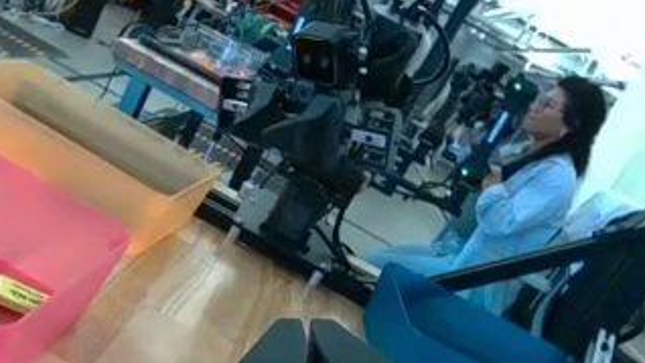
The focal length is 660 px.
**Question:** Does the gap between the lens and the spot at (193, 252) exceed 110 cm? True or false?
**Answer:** false

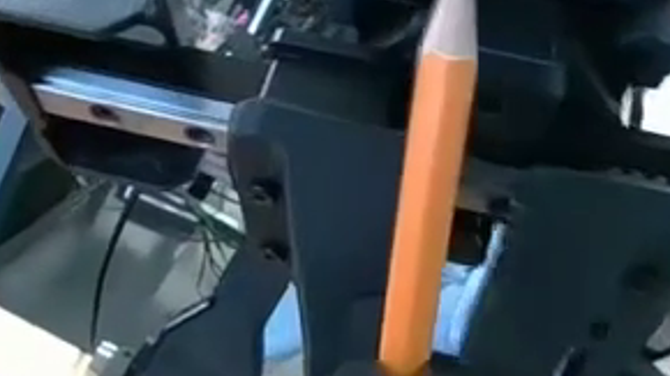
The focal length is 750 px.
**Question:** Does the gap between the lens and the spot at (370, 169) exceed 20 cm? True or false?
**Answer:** false

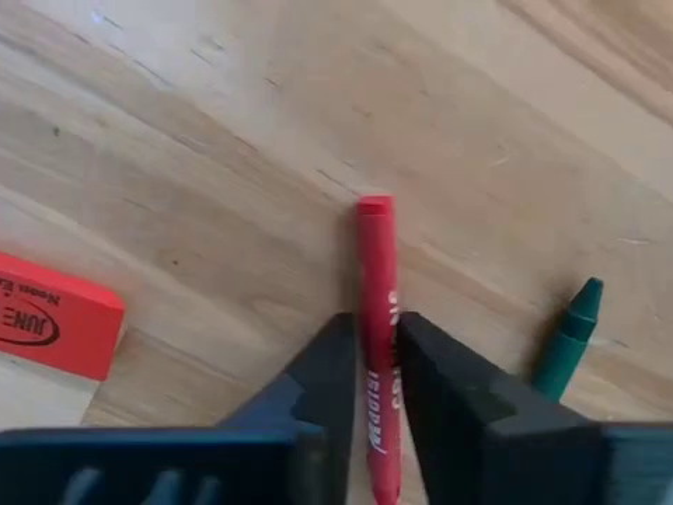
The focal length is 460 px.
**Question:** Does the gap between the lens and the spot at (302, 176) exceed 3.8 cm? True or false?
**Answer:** true

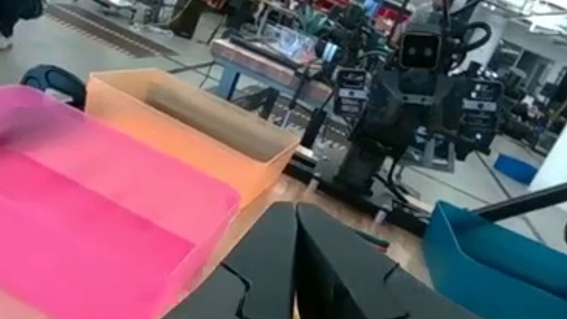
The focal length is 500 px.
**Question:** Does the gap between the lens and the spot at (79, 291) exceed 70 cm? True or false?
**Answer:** false

